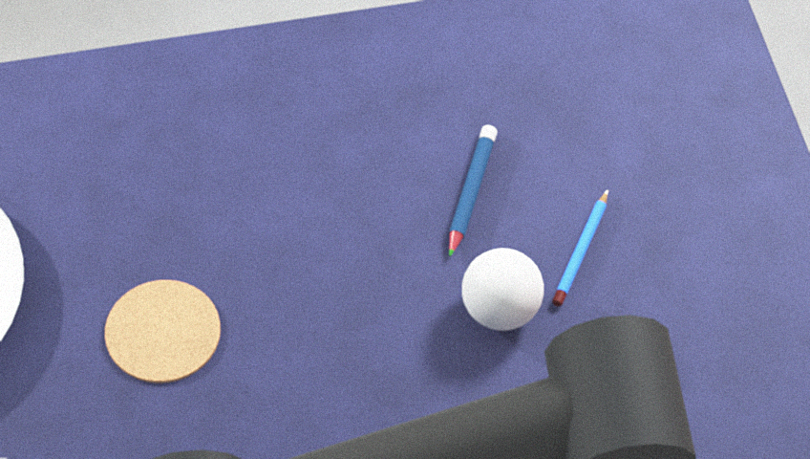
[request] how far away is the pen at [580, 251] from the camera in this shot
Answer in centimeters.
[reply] 148cm
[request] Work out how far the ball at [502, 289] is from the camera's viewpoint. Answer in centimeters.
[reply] 140cm
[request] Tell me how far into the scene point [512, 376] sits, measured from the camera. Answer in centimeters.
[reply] 143cm
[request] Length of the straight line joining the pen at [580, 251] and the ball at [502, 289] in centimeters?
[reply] 11cm
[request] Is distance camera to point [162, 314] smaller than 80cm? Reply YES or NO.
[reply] NO
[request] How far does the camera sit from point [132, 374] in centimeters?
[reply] 141cm
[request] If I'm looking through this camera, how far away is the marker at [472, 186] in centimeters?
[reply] 151cm
